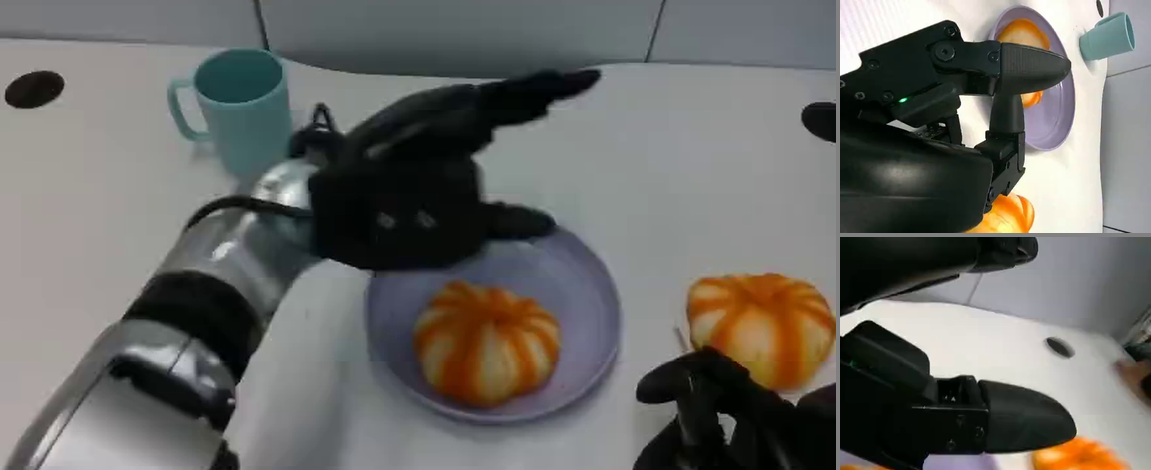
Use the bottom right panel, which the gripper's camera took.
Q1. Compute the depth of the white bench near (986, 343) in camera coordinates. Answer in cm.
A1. 42.1cm

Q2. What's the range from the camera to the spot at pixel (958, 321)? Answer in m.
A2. 0.435m

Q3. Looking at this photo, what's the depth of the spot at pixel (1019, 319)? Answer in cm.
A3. 50.1cm

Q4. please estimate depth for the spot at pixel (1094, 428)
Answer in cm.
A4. 37.2cm

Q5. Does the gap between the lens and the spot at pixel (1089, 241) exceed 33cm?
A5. yep

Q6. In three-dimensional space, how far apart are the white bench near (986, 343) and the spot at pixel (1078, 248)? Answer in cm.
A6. 19.3cm

